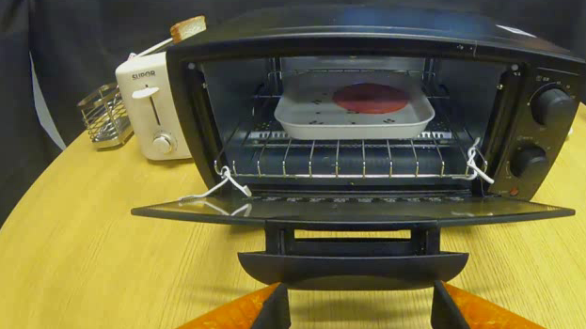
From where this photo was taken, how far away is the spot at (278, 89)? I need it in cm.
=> About 42.6 centimeters.
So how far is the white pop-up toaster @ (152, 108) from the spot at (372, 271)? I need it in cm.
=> About 34.0 centimeters.
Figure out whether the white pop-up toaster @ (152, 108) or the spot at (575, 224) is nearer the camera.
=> The spot at (575, 224).
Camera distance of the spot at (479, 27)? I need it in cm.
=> About 22.6 centimeters.
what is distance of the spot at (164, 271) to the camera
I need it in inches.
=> About 10.2 inches.
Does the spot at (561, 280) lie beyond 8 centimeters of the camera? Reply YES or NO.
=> YES.
